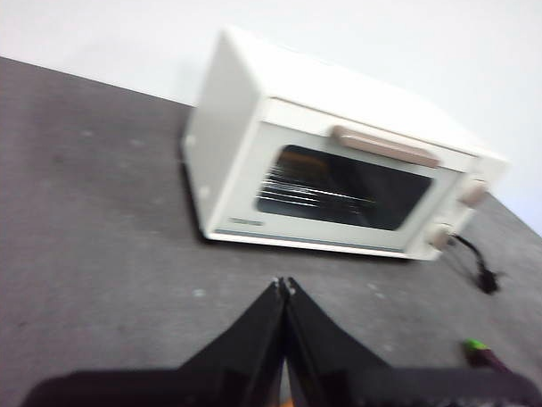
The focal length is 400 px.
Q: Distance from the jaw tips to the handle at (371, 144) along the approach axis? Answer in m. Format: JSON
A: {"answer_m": 0.291}
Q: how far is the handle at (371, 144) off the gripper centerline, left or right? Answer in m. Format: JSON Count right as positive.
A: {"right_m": 0.085}
